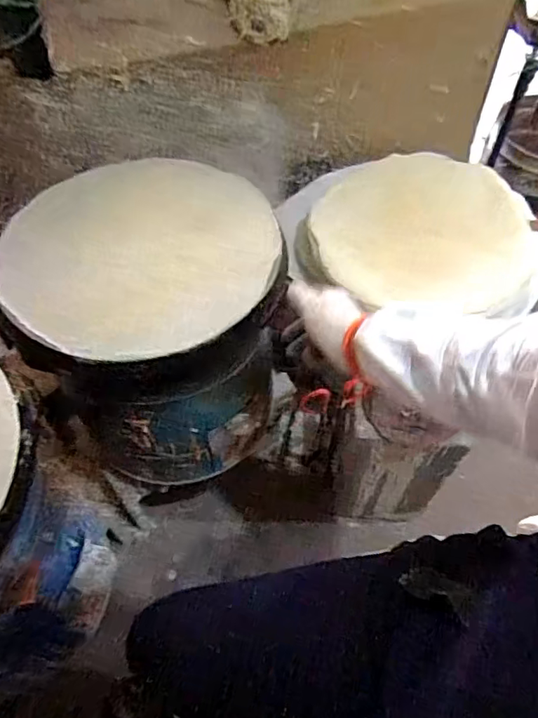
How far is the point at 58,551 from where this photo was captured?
0.692 m

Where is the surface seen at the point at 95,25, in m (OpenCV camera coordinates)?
(-0.269, -0.514, 0.849)

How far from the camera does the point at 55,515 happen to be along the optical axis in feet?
2.197

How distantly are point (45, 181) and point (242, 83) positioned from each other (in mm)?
430

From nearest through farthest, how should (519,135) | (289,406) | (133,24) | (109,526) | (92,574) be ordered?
1. (92,574)
2. (133,24)
3. (109,526)
4. (289,406)
5. (519,135)

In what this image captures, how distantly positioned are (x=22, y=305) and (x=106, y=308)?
11.0cm

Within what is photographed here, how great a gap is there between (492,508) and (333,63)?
0.937m

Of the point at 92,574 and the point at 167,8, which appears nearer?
the point at 92,574

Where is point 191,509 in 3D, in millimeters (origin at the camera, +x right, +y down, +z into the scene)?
(-171, 335, 1169)

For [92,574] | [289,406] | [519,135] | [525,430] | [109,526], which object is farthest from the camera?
[519,135]

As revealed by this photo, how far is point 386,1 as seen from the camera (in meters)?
0.917

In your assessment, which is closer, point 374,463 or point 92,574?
point 92,574

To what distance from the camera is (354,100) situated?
1.071 m

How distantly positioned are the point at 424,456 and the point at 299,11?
75.3cm

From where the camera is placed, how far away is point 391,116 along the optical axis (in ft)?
3.686

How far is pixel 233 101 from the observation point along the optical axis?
999mm

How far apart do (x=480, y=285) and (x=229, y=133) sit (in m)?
0.558

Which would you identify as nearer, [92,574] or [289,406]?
[92,574]

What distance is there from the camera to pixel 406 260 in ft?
3.021

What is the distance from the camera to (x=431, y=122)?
1.158 m

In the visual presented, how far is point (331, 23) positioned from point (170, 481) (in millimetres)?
839

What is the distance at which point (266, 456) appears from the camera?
127.4cm

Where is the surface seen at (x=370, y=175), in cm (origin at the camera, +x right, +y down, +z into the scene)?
(19.0, -34.1, 101.7)
